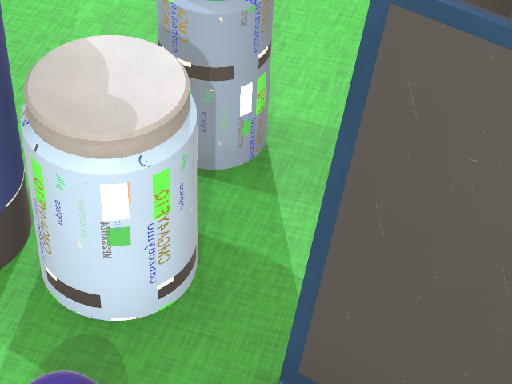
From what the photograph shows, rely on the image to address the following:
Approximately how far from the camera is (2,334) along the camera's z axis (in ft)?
2.024

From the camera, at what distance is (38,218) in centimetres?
59.4

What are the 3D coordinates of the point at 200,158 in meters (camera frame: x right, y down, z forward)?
(-0.033, -0.020, 0.698)

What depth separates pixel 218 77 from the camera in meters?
0.654

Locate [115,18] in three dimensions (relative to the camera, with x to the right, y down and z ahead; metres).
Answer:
(-0.097, -0.120, 0.818)

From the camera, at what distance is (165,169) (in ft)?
1.830

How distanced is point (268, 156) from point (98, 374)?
188 mm

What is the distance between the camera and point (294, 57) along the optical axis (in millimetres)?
793

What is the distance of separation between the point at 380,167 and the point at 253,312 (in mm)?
154

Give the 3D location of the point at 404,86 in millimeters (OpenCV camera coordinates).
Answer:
(61, -43, 489)

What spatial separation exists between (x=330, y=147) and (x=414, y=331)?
21.7 centimetres

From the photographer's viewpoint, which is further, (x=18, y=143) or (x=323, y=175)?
(x=323, y=175)

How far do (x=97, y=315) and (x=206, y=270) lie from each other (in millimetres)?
70

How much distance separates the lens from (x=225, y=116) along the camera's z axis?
0.675m

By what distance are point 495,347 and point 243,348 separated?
0.151 m

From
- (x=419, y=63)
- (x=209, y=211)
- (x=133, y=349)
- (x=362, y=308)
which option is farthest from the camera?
(x=209, y=211)

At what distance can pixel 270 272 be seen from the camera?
654mm

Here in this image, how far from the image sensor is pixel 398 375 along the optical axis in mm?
547

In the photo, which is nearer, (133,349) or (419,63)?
(419,63)

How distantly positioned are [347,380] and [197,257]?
0.121 meters

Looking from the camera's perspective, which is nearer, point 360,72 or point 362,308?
point 360,72

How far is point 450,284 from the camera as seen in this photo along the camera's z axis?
1.685 feet

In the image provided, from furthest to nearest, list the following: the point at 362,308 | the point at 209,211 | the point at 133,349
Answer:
the point at 209,211 > the point at 133,349 > the point at 362,308
